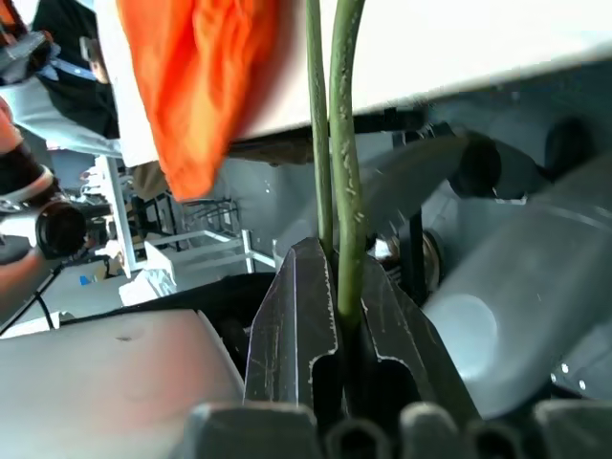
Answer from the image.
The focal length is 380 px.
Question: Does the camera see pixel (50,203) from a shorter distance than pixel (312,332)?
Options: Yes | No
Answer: No

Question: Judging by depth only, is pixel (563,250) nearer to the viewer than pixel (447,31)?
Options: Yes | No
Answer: No

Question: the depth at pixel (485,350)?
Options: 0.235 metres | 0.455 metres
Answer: 0.235 metres

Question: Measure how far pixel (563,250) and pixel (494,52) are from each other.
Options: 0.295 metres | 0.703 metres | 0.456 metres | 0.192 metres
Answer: 0.192 metres

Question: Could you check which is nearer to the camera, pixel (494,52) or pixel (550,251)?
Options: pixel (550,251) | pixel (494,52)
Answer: pixel (494,52)

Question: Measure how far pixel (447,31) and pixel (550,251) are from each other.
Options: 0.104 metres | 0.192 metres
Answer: 0.192 metres

